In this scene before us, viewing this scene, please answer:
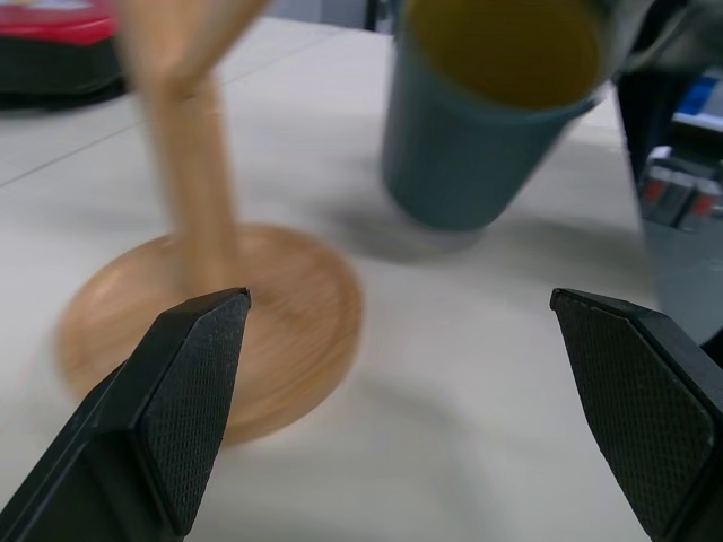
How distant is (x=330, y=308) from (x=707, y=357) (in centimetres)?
15.4

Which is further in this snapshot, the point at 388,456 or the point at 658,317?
the point at 388,456

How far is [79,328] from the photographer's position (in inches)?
7.32

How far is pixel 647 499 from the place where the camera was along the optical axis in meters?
0.069

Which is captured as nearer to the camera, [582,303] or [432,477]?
[582,303]

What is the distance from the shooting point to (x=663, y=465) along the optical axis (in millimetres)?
65

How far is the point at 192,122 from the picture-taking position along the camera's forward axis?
136 mm

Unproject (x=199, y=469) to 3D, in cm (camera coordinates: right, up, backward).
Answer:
(-2.6, -3.2, -7.2)

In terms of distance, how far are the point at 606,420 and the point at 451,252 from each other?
0.185 metres

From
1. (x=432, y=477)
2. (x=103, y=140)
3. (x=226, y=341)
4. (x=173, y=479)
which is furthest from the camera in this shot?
(x=103, y=140)

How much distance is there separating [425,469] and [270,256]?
0.417ft

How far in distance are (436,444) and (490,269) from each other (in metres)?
0.117

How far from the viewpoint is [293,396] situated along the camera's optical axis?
17.0cm

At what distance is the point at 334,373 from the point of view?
18.0cm

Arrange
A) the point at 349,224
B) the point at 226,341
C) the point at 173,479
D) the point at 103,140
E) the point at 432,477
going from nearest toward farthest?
the point at 173,479, the point at 226,341, the point at 432,477, the point at 349,224, the point at 103,140

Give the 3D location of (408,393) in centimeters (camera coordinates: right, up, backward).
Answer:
(1.9, -5.0, -18.5)

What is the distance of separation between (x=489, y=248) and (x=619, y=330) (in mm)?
195

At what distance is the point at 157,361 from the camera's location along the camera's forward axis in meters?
0.065

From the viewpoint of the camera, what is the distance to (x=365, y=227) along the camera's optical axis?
27.4 cm

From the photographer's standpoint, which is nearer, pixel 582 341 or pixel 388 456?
pixel 582 341

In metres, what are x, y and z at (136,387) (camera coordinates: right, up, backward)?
(-0.031, -0.016, -0.061)

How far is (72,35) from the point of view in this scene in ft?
1.114

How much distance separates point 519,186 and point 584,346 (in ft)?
0.509
